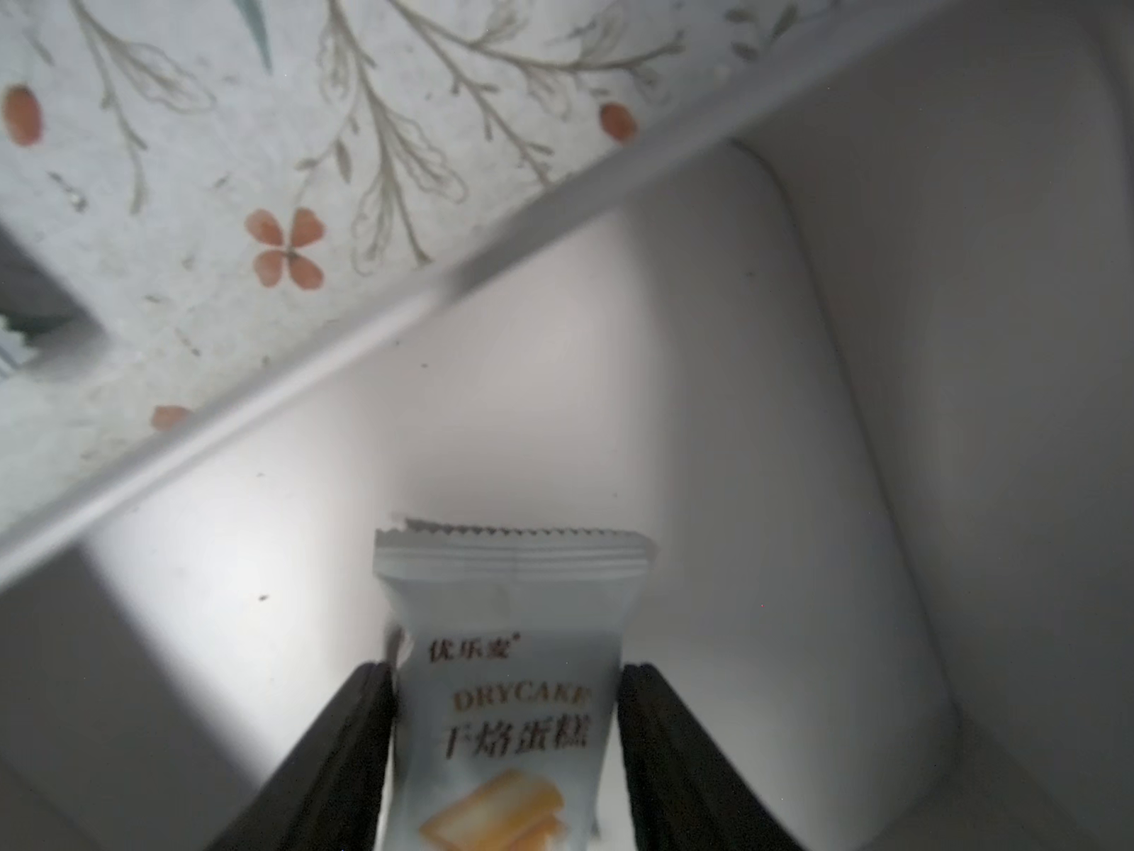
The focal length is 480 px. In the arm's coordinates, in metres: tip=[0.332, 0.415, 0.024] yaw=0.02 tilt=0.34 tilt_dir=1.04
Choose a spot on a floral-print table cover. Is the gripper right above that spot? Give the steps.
Floral-print table cover: pixel (222, 161)
Where the gripper would land: (504, 649)
Error right in the picture ≈ -0.049 m
Error up in the picture ≈ 0.092 m
Picture right, in the arm's axes = (cos(yaw), sin(yaw)) = (cos(0.02), sin(0.02)) = (1.000, 0.020)
Picture up, in the arm's axes = (-sin(yaw), cos(yaw)) = (-0.020, 1.000)
Move = error right · picture right + error up · picture up = -0.049 · (1.000, 0.020) + 0.092 · (-0.020, 1.000) = (-0.051, 0.091) m
Target = tip + move = (0.332, 0.415) + (-0.051, 0.091) = (0.281, 0.506) m
Distance to move = √((-0.051)² + 0.091²) = 0.104 m
Lined up (within 0.02 m)? 0.104 ≥ 0.02, so no
